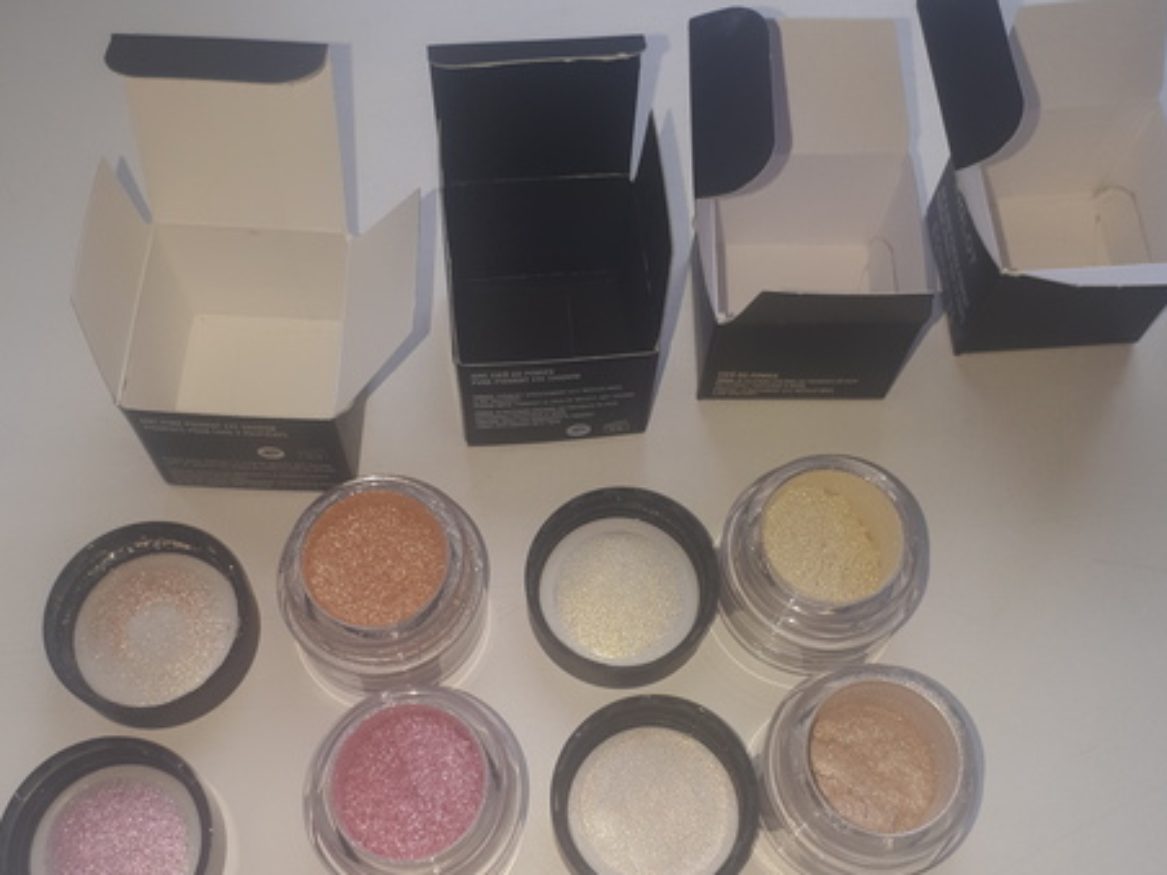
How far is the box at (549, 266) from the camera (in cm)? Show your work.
Endpoints: (541, 40), (574, 440)
Physical size ≈ 7.5 cm
Apparent size = √((574 − 541)² + (440 − 40)²) = 401 px
Focal length ≈ 1340 px
Depth = focal length × physical size ÷ apparent size = 1340 × 7.5 ÷ 401 = 25.1 cm
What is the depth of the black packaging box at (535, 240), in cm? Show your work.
Endpoints: (542, 40), (573, 440)
Physical size ≈ 7.5 cm
Apparent size = √((573 − 542)² + (440 − 40)²) = 401 px
Depth = focal length × physical size ÷ apparent size = 1340 × 7.5 ÷ 401 = 25.1 cm
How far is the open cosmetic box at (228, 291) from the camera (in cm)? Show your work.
Endpoints: (248, 38), (248, 490)
Physical size ≈ 8.4 cm
Apparent size = 490 − 38 = 452 px
Depth = focal length × physical size ÷ apparent size = 1340 × 8.4 ÷ 452 = 24.9 cm
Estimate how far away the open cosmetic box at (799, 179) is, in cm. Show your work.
Endpoints: (809, 19), (816, 399)
Physical size ≈ 7.3 cm
Apparent size = √((816 − 809)² + (399 − 19)²) = 380 px
Depth = focal length × physical size ÷ apparent size = 1340 × 7.3 ÷ 380 = 25.7 cm
